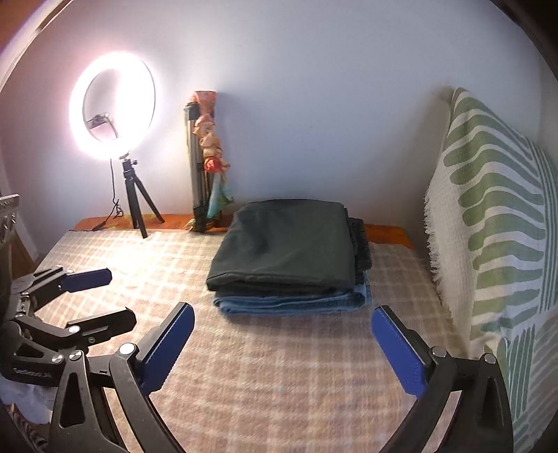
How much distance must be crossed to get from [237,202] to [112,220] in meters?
0.45

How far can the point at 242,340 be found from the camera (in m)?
0.29

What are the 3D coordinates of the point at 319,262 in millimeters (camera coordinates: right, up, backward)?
(54, -29, -302)

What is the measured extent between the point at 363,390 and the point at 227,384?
0.18 m

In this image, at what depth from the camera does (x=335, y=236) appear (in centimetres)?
32.9

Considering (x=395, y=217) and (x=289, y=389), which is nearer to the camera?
(x=289, y=389)

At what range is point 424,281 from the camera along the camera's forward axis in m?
0.38

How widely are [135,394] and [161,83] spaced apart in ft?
1.74

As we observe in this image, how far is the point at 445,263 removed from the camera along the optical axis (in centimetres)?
34.8

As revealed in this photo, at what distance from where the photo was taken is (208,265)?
16.25 inches

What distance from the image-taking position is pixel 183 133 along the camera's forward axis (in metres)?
0.41

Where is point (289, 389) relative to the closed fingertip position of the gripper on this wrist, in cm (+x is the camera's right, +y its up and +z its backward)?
(0.9, -15.8, -10.7)

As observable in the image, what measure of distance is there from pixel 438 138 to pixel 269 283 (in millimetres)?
508

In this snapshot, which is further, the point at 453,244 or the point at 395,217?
the point at 395,217

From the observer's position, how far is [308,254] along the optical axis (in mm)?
325

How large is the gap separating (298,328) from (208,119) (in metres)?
0.41

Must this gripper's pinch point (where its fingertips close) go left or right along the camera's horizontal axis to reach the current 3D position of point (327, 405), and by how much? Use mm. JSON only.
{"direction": "right", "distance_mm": 59}

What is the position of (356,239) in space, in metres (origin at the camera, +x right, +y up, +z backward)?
(0.122, 0.004, -0.336)

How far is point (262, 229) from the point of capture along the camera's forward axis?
393 millimetres

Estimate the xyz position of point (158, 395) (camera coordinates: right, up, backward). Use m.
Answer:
(-0.172, -0.216, -0.207)

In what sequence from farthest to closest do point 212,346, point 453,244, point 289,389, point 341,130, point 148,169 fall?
point 148,169 > point 341,130 > point 453,244 > point 212,346 > point 289,389

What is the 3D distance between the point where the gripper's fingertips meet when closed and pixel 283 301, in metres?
0.20

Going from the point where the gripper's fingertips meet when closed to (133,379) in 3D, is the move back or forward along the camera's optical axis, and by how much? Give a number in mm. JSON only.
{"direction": "back", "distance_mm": 82}

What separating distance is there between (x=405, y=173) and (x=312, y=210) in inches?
10.42

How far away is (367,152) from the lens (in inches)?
16.81

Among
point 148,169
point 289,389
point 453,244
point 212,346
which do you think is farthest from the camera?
point 148,169

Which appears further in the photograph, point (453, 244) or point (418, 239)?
point (418, 239)
